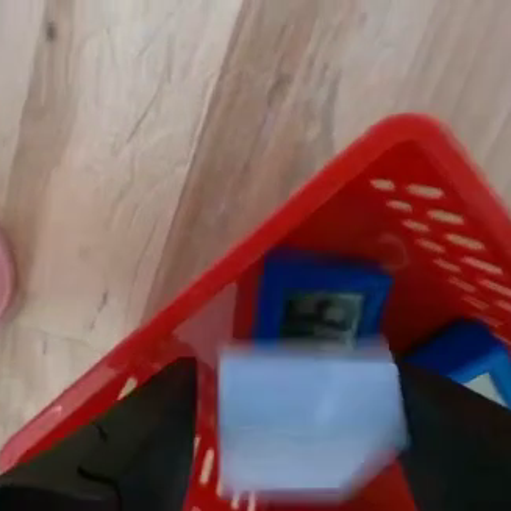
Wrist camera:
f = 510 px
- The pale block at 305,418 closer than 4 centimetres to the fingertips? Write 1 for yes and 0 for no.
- 1
